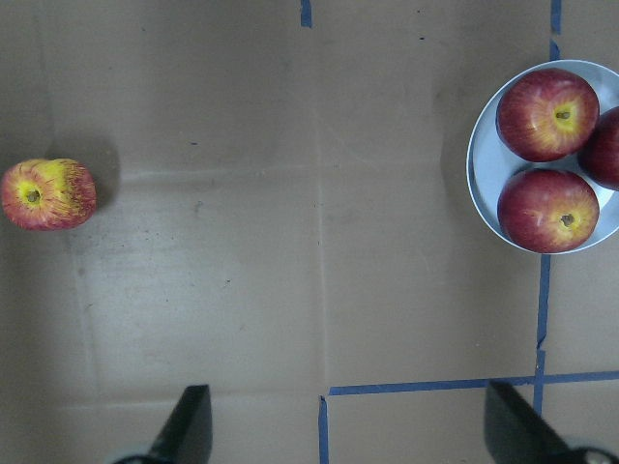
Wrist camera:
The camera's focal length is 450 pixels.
Report the depth value at the spot at (215, 346).
472 millimeters.
Report the depth value at the spot at (263, 201).
446 millimeters.
Report the depth value at the spot at (159, 155).
435 millimeters.
Report the depth value at the spot at (373, 388).
485 millimeters.
Report the depth value at the spot at (55, 176).
378 millimeters.
Report the depth value at the spot at (433, 179).
445 millimeters.
Guess how far the spot at (114, 101) is from the lens.
425 millimeters.
What's the distance between the spot at (263, 201) and the spot at (159, 155)?
110 millimeters.
